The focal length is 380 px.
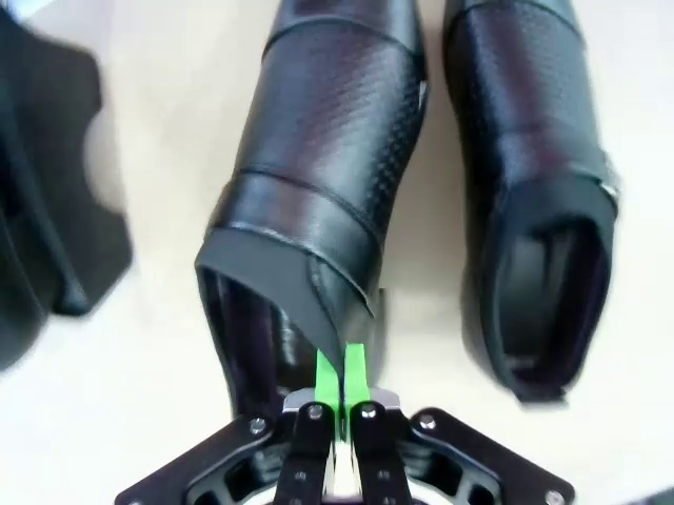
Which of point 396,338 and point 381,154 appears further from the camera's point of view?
point 396,338

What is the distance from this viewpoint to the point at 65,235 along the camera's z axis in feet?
0.636

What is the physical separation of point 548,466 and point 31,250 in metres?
0.469

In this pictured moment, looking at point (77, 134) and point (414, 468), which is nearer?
point (414, 468)

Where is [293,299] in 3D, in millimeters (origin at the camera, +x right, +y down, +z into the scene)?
(-14, 13, 123)

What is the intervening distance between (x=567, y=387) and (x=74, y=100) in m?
0.331

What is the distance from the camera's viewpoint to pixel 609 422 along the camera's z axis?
0.281 meters

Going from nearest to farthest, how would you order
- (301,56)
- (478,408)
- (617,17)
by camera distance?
1. (301,56)
2. (617,17)
3. (478,408)

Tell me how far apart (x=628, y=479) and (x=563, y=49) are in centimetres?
47.9

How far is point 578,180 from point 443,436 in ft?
0.352

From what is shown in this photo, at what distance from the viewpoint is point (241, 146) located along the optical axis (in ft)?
0.478

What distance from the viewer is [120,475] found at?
385mm

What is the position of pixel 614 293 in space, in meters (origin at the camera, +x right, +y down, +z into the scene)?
(0.210, 0.026, 0.236)

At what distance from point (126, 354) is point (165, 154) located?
0.610ft

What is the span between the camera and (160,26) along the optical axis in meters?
0.201

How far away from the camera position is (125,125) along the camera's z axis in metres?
0.228

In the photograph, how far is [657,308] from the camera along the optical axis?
23.5 cm

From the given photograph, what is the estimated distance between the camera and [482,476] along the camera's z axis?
0.082 metres

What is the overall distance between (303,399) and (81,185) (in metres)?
0.204

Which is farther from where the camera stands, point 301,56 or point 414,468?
point 301,56

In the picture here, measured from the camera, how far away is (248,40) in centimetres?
20.3

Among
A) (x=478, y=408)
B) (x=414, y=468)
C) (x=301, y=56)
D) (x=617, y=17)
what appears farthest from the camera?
(x=478, y=408)

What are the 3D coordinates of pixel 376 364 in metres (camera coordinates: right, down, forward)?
(0.030, 0.078, 0.276)
